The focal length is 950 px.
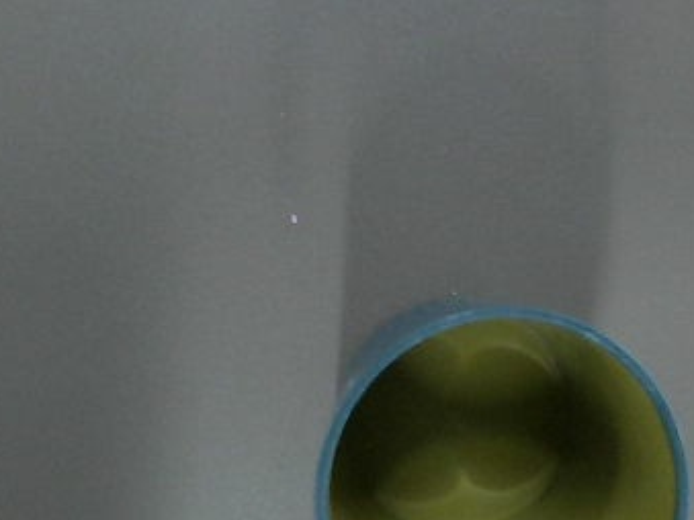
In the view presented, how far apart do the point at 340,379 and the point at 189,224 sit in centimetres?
6.9

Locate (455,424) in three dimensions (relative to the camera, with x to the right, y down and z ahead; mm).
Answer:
(35, 53, 304)

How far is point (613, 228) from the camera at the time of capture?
303 mm

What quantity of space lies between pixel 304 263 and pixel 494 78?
0.085 m

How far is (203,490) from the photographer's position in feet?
0.998

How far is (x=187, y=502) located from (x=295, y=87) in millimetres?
137

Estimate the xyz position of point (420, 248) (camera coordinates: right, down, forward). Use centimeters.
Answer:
(2.4, -0.4, 30.3)

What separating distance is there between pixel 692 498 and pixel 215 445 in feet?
0.512

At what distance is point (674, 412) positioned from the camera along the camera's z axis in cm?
30.6

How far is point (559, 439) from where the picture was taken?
30.3cm

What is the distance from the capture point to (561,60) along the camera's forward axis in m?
0.302

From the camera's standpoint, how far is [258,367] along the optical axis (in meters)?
0.304

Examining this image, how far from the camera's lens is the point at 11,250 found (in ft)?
0.993

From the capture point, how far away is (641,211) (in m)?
0.303

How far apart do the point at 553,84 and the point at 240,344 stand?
0.428ft

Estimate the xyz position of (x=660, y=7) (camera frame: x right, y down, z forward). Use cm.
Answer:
(10.1, -8.2, 30.2)

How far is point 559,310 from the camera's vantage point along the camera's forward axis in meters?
0.304

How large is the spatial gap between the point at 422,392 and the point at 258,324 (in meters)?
0.057
